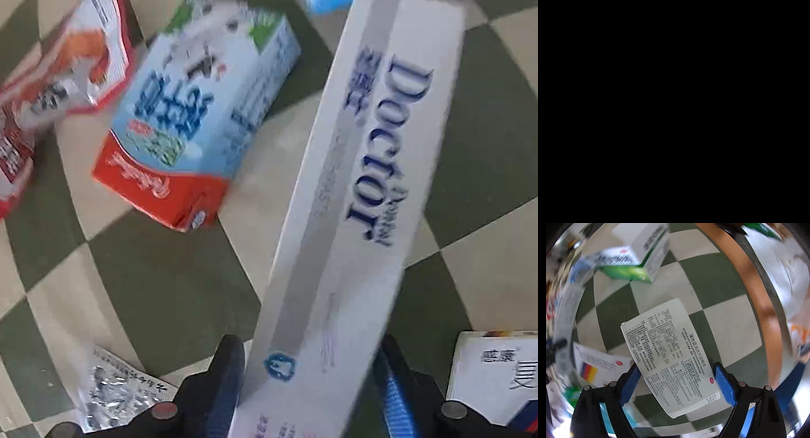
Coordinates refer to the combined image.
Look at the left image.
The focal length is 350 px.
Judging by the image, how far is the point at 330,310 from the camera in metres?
0.084

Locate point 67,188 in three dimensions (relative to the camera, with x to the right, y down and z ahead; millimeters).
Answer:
(-167, -28, 254)

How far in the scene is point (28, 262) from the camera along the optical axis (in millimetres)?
264

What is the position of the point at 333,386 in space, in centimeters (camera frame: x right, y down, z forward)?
(1.6, 4.4, 8.3)

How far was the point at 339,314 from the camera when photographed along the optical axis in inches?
3.29

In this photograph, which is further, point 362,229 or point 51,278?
point 51,278

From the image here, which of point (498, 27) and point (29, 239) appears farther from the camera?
point (29, 239)

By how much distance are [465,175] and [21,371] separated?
0.427m

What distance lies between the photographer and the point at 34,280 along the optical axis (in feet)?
0.861

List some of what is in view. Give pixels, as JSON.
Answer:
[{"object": "red snack pouch", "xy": [35, 103]}, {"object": "green-and-cream checkered table", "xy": [167, 275]}, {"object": "blue-and-red milk carton", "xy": [196, 109]}, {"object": "foil blister", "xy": [115, 390]}]

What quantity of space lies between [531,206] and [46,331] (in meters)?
0.390

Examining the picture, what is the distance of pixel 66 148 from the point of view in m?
0.254

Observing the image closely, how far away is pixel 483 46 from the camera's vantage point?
0.601 ft

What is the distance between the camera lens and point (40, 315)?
0.260 meters

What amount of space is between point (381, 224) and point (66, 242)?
0.851ft

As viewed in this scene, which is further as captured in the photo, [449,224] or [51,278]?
[51,278]

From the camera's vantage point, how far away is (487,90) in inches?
7.19
